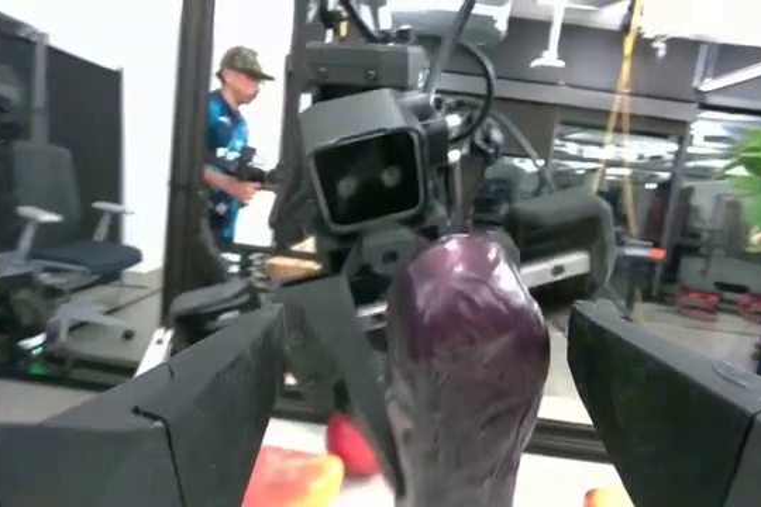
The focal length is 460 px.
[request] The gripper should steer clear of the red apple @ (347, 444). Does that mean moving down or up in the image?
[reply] up
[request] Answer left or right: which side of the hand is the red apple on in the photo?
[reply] left
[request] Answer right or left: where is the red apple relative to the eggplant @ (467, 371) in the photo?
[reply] left
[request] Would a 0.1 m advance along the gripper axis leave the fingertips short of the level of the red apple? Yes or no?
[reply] yes
